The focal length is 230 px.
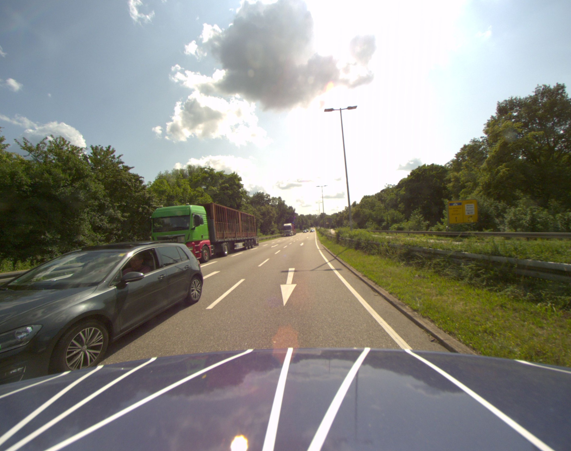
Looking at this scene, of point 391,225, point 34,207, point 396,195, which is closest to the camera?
point 34,207

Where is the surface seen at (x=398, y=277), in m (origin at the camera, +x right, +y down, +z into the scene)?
(3.31, 1.52, 6.52)

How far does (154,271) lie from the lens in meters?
4.99

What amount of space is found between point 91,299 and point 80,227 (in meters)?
16.7

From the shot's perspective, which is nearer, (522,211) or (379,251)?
(379,251)

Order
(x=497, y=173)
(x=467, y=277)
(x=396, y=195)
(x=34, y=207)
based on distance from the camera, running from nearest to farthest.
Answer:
(x=467, y=277), (x=34, y=207), (x=497, y=173), (x=396, y=195)

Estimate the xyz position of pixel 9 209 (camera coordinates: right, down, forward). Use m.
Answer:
(-12.22, -0.67, 10.45)

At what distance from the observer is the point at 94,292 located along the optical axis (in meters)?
3.16

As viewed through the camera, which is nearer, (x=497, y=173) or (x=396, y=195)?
(x=497, y=173)

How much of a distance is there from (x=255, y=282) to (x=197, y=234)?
681 cm

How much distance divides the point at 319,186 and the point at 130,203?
3464cm

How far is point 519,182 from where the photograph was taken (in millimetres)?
22221

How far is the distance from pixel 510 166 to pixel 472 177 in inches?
422

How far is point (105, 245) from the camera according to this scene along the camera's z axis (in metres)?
14.9

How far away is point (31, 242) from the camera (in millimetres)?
11890

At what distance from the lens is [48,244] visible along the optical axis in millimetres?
11656

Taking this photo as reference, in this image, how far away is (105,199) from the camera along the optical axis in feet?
55.9

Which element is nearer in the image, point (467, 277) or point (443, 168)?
point (467, 277)

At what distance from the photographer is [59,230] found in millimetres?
12861

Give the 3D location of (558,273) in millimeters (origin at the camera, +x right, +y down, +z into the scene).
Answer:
(4123, 734, 3297)

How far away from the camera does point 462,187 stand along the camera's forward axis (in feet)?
132

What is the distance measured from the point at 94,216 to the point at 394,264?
17930 mm

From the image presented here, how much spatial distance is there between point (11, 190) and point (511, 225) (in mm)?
31335
